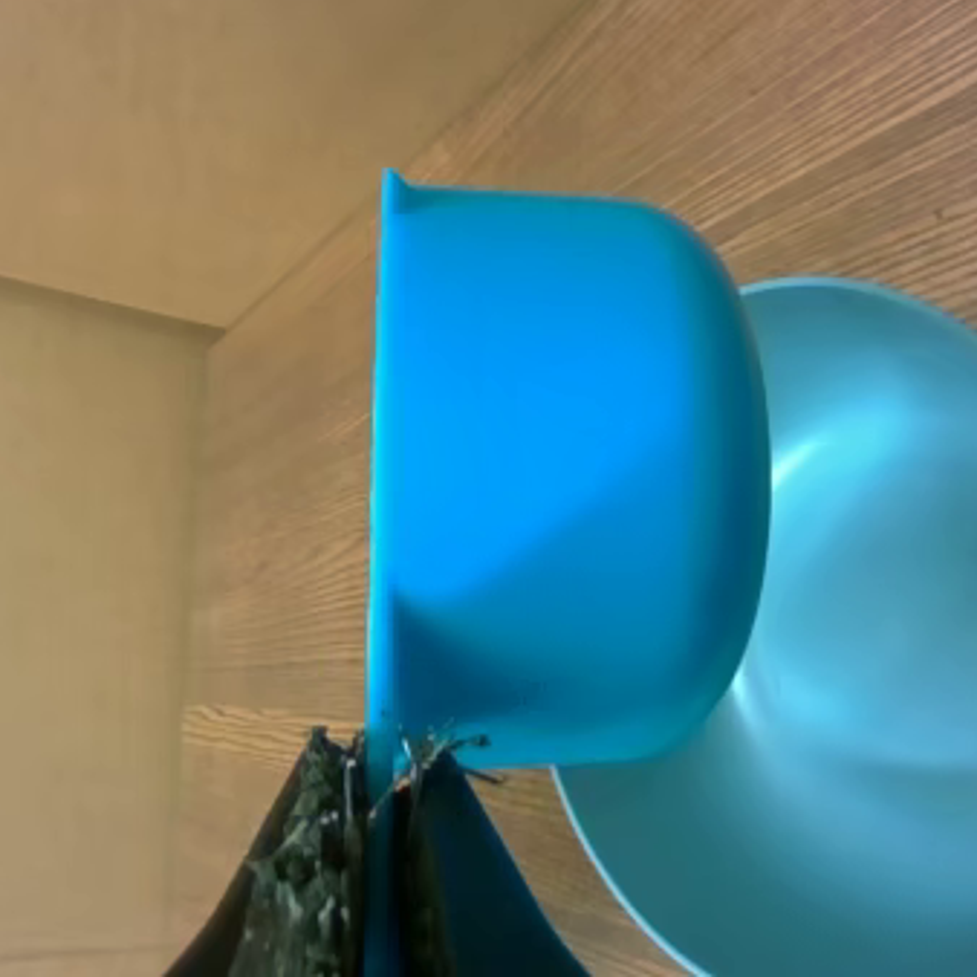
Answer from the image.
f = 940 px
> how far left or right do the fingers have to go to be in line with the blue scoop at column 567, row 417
Right: 1.7 centimetres
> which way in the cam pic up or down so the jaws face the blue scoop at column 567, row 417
Up
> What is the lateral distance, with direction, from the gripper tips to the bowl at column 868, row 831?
Right: 12.7 centimetres
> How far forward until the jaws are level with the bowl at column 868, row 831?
11.9 centimetres
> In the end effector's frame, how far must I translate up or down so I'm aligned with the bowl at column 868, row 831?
Down: 13.0 centimetres
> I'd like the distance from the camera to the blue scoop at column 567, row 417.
9.8 centimetres
